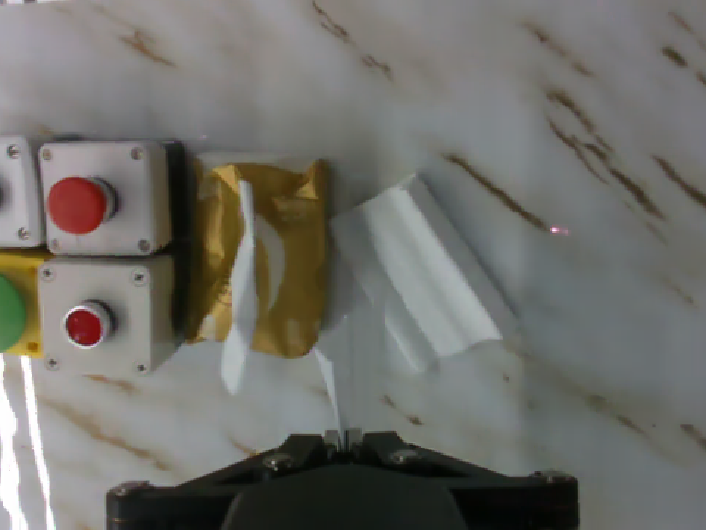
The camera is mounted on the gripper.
[INFO] the gold packet near [284, 252] distance to camera: 0.428 m
[INFO] 3D distance between the gold packet near [284, 252] and the spot at [639, 105]: 0.251 m
[INFO] distance from camera to the spot at [127, 131]: 0.478 m
[INFO] 3D dist the spot at [127, 131] to the spot at [186, 178]: 0.054 m
[INFO] the spot at [186, 178] depth (from camera): 0.477 m
